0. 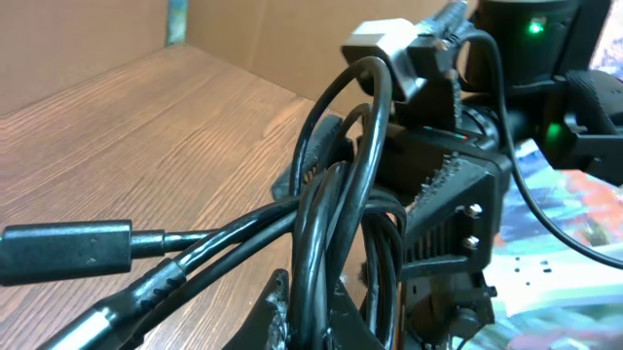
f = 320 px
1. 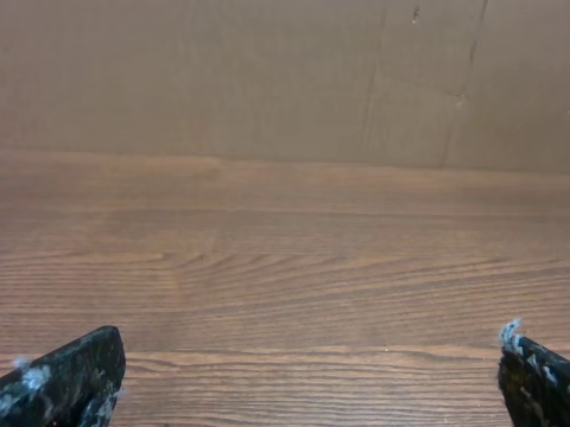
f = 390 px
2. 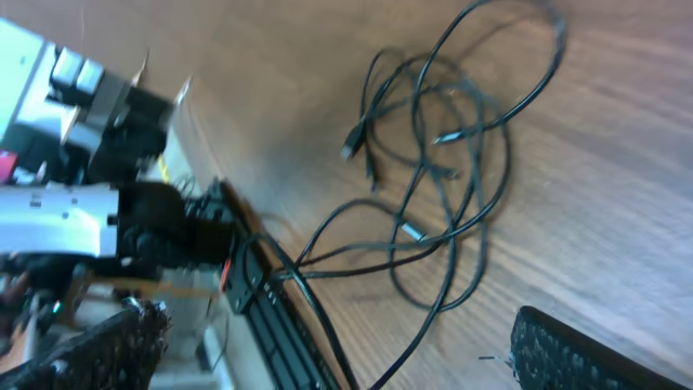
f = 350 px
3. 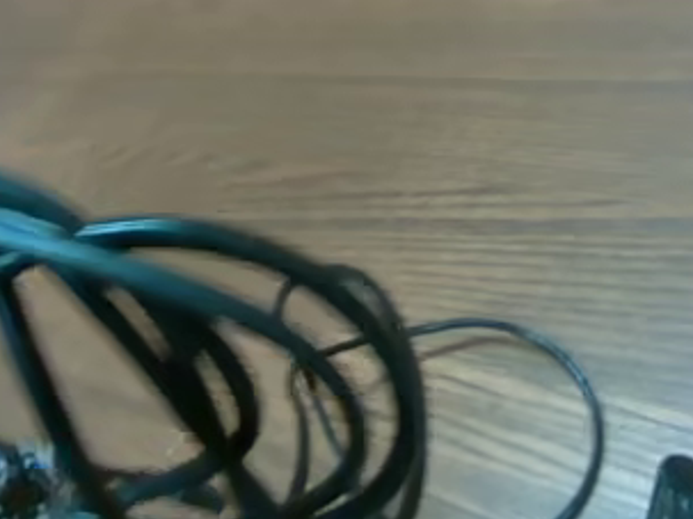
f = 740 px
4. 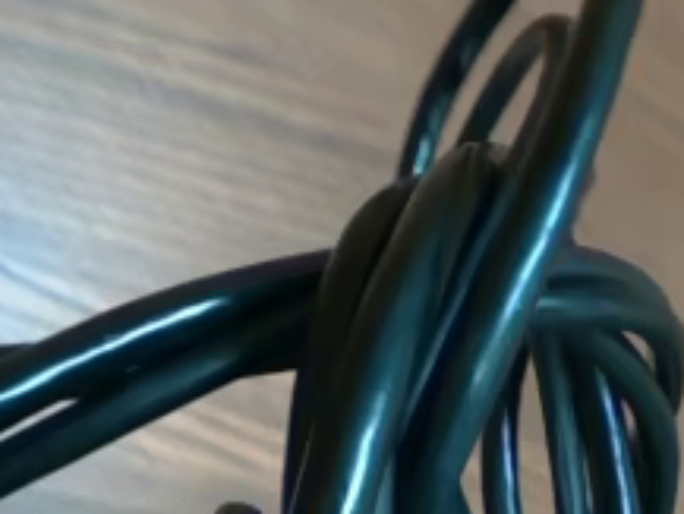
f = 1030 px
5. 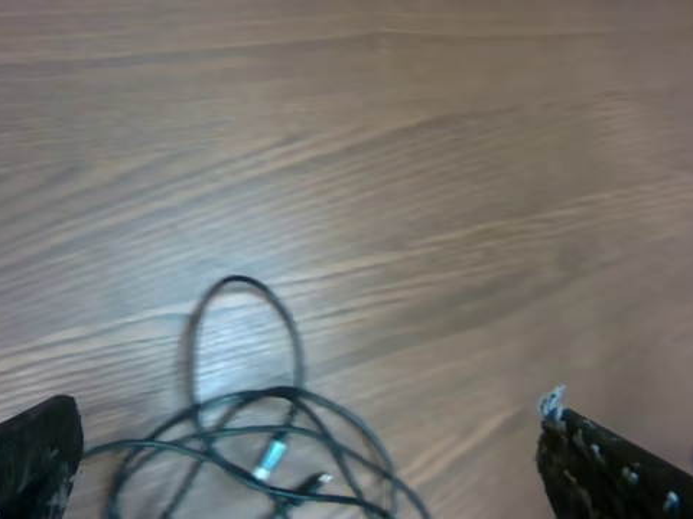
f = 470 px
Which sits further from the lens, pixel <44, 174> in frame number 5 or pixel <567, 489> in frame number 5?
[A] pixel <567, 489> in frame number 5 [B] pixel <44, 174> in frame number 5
B
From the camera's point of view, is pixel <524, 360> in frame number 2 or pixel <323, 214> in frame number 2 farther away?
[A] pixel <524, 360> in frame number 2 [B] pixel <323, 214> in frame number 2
B
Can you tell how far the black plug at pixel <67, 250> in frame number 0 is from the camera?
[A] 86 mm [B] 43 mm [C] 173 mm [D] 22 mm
A
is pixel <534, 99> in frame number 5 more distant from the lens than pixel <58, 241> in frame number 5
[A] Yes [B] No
A
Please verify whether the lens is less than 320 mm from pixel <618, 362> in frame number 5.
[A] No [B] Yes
A
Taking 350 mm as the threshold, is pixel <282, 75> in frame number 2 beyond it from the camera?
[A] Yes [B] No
A
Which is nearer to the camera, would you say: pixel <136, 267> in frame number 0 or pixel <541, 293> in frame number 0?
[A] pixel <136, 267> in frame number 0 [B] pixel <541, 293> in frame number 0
B
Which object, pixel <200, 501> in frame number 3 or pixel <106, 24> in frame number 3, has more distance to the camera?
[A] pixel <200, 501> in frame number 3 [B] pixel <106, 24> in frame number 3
B
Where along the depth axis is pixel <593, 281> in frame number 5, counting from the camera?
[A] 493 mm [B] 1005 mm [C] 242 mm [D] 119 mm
A
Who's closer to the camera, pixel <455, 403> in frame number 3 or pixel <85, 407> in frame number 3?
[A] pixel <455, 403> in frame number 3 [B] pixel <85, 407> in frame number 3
A
